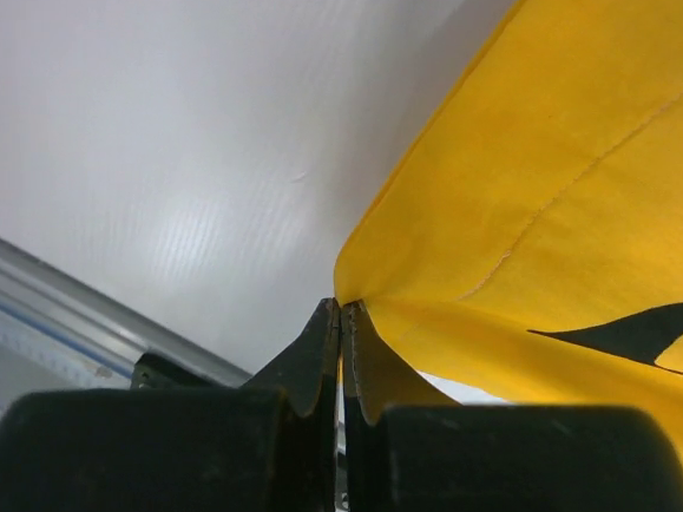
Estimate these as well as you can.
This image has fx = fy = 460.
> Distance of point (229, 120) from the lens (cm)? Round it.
17 centimetres.
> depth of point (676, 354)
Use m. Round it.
0.16 metres.
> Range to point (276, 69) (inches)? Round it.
6 inches.
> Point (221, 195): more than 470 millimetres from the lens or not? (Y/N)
N.
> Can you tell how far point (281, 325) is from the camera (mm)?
250 millimetres.
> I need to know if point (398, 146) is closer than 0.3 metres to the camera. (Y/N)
Y.
